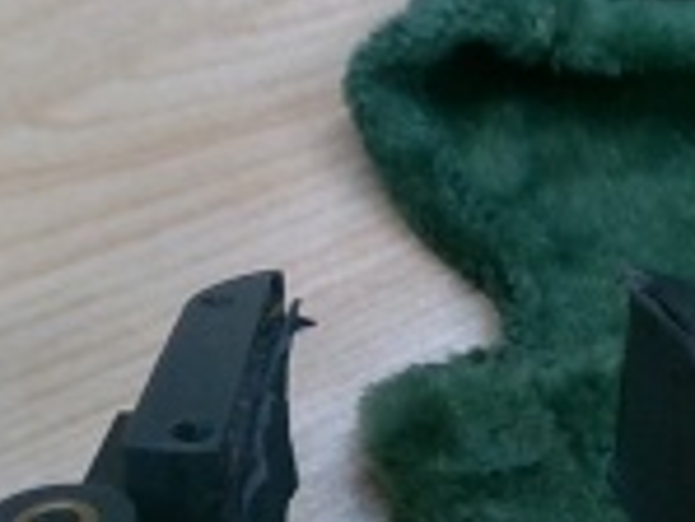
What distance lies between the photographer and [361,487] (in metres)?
0.131

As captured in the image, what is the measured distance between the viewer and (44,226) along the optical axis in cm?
14.7

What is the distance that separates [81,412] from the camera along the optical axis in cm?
13.4

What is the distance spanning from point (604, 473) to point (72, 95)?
0.320 feet

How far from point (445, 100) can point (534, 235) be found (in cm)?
2.5

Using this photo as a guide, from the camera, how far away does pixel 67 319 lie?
14.1 centimetres

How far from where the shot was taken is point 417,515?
118 mm

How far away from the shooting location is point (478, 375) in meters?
0.120

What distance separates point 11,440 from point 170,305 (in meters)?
0.028

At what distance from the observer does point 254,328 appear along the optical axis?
0.089 metres

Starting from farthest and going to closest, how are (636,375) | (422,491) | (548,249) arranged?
(548,249) > (422,491) > (636,375)

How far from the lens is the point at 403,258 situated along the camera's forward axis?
0.484 feet

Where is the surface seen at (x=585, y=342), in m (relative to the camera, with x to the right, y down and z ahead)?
(0.028, 0.010, 0.118)

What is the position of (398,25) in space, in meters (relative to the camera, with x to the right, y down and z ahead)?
(0.007, -0.033, 0.144)

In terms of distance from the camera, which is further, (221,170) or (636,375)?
(221,170)

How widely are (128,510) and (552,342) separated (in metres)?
0.065

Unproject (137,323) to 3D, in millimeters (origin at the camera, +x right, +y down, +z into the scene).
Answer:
(-29, 9, 141)

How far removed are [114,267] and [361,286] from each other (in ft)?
0.116

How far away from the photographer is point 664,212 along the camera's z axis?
14.5 cm

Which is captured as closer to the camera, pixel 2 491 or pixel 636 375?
pixel 636 375

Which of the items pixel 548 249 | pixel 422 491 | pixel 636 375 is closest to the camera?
pixel 636 375

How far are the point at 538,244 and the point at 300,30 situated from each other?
0.056 meters

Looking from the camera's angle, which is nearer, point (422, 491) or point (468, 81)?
point (422, 491)
